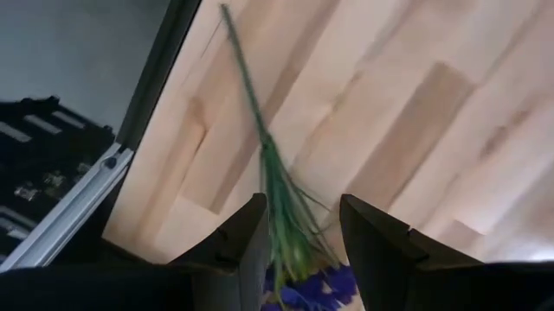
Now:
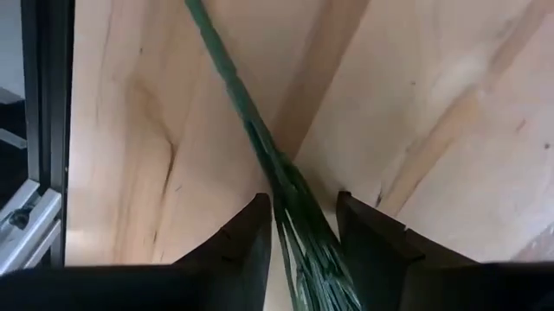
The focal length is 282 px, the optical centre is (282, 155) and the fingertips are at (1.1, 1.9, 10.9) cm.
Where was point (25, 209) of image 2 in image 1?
[112, 158]
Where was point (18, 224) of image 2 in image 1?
[108, 165]
